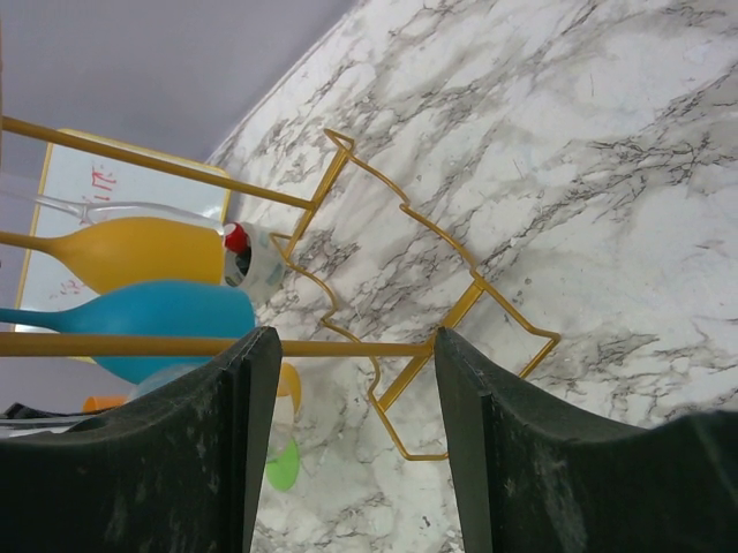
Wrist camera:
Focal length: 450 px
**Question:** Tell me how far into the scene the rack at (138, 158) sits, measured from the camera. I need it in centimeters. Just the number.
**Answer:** 37.9

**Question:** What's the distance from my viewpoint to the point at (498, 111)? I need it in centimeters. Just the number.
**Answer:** 41.2

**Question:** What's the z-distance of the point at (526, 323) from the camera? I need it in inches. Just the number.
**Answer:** 12.7

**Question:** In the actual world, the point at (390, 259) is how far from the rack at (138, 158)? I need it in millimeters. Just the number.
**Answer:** 252

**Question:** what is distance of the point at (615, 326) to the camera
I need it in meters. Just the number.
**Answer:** 0.317

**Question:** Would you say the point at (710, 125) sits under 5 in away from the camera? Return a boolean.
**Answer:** false

